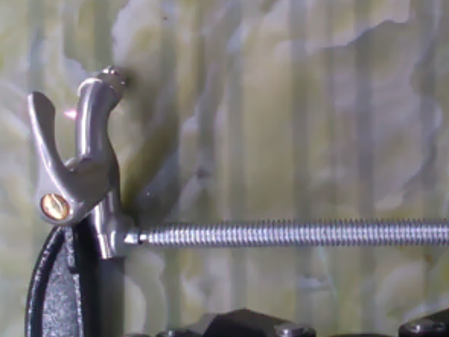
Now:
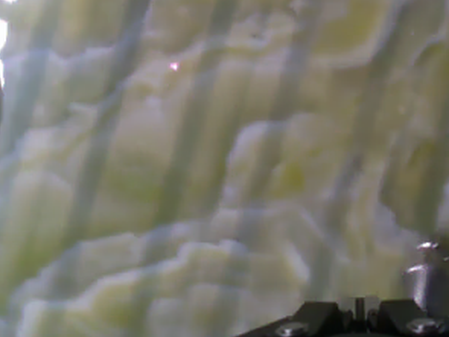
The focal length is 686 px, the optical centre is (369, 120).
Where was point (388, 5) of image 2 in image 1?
out of view
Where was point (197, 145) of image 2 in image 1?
out of view
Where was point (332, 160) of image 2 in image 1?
[20, 38]
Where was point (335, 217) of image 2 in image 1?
[36, 80]
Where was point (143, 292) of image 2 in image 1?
out of view
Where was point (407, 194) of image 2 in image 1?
[85, 45]
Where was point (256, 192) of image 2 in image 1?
out of view
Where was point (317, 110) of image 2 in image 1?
out of view
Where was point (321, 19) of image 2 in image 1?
out of view
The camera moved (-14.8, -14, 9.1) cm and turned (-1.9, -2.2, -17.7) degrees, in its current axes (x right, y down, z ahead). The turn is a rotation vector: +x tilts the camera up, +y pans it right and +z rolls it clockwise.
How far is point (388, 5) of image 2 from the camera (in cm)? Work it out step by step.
Same point in image 1: out of view, so can't triangulate
Depth by eye ≈ 32.1 cm
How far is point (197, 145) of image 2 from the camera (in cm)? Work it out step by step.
Same point in image 1: out of view, so can't triangulate
Depth by eye ≈ 32.6 cm
